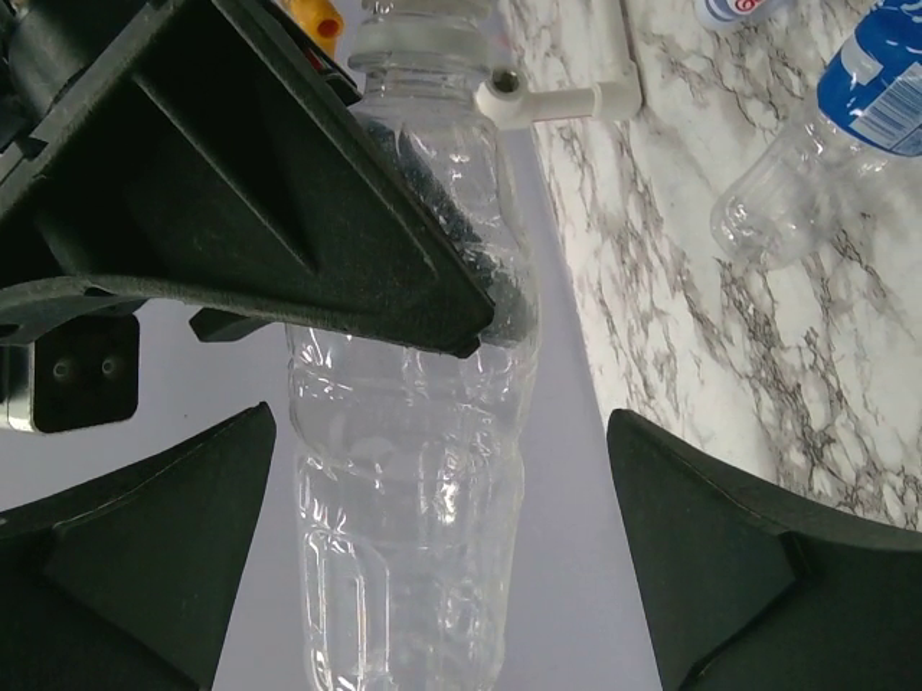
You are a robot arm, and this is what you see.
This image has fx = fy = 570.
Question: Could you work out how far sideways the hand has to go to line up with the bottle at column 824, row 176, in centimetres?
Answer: Just about 23.0 cm right.

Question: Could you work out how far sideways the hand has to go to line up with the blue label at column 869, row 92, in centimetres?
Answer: Just about 18.8 cm right.

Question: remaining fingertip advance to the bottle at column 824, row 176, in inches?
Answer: Close to 8.9 in.

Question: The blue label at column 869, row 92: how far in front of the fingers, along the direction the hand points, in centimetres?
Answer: Roughly 16.9 cm ahead of the tips.

